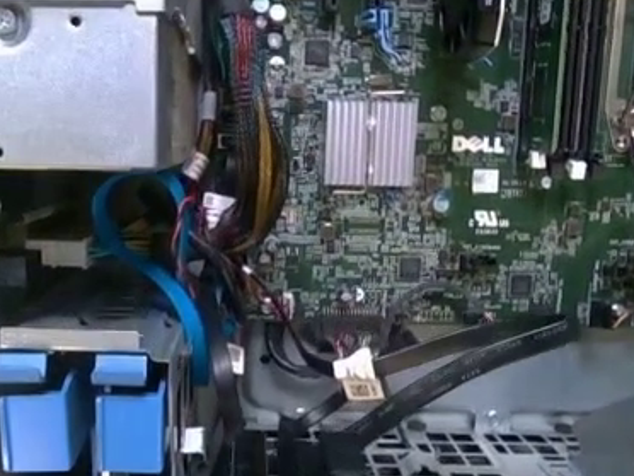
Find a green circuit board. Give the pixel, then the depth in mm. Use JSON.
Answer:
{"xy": [409, 91], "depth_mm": 337}

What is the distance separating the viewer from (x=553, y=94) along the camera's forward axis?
320 mm

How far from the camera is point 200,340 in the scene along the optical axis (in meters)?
0.247

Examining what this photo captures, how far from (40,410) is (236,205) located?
0.112 m

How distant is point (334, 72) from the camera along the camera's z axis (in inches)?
13.07

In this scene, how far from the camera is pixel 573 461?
0.341 meters

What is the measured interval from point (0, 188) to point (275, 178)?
0.102m

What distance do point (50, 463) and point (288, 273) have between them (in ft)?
0.539

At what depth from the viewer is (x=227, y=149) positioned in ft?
1.078

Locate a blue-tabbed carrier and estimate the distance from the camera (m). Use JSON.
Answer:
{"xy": [82, 406], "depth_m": 0.220}

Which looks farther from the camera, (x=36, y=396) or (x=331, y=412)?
(x=331, y=412)

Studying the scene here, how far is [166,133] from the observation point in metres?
0.204

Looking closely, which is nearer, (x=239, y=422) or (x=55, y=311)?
(x=55, y=311)

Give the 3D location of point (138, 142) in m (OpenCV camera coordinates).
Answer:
(-0.050, -0.027, 0.187)

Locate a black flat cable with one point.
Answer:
[461, 371]

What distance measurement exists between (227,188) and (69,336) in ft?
0.404

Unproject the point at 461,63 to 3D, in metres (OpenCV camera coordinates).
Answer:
(0.069, -0.084, 0.338)

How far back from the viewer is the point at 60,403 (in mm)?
204

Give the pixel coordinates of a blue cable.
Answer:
[191,323]

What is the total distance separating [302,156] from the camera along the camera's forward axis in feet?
1.103

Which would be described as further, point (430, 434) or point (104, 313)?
point (430, 434)

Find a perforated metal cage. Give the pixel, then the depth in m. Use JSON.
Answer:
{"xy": [495, 458], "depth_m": 0.344}
